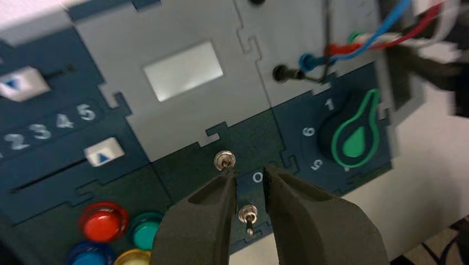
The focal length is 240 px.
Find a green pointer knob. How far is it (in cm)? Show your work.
Pixel: (349, 133)
Endpoints: (348, 98), (348, 167)
Apparent size = 167 − 98 = 69 px
Physical size ≈ 5.7 cm
Depth = focal length × physical size ÷ apparent size = 240 × 5.7 ÷ 69 = 19.8 cm
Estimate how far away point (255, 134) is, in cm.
18.8
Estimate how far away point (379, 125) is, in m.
0.21
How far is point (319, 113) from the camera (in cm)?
19.7
